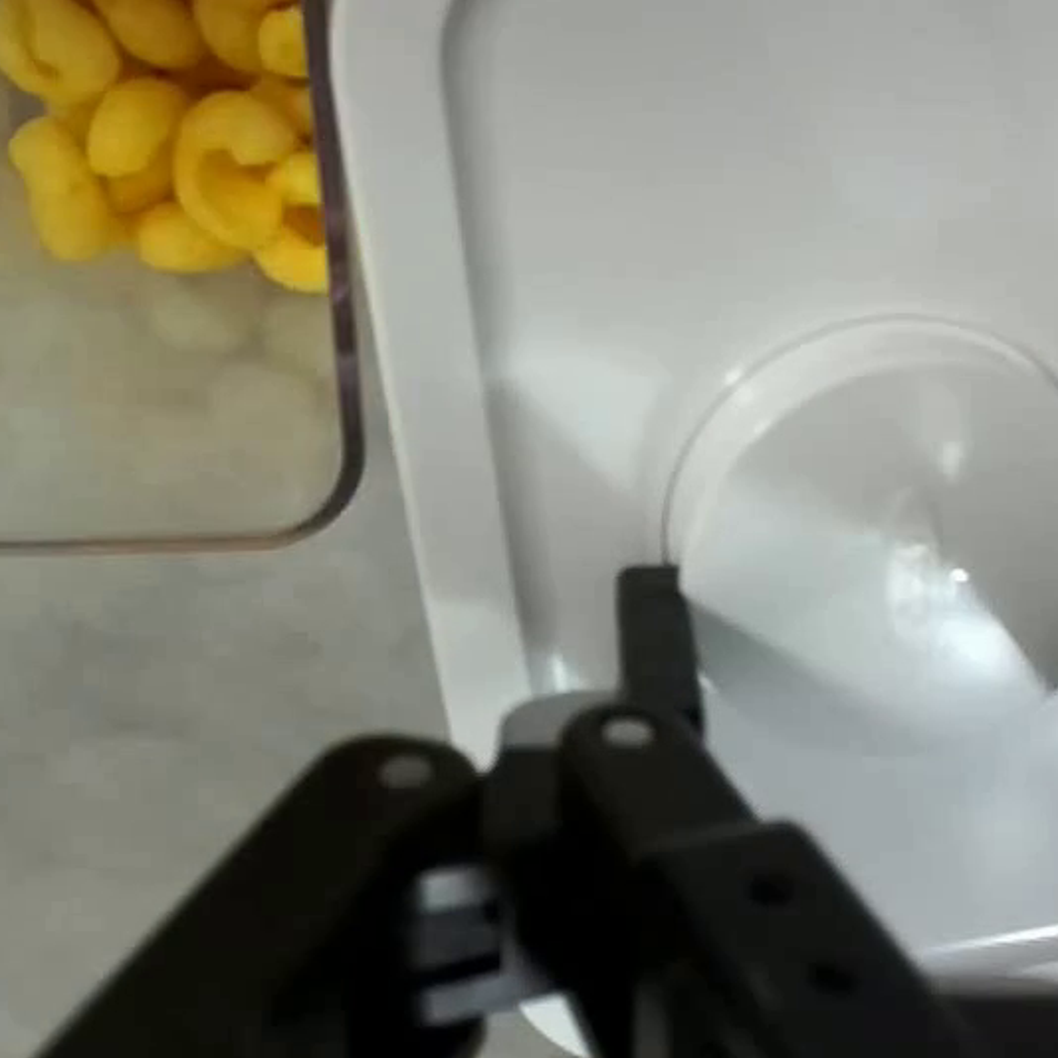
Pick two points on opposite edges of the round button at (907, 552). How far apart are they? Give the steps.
Actual span ≈ 5.0 cm
Edge pixels: (839, 329), (965, 740)
Apparent span = sqrt((965 - 839)^2 + (740 - 329)^2) = 430 px
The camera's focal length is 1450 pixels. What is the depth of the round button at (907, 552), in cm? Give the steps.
Depth = focal length * actual span / apparent span = 1450 * 5.0 / 430 = 16.9 cm
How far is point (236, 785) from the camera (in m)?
0.511
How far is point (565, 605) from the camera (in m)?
0.172
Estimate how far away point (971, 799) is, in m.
0.190
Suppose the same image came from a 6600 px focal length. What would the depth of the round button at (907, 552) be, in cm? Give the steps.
Depth = focal length * actual span / apparent span = 6600 * 5.0 / 430 = 76.7 cm
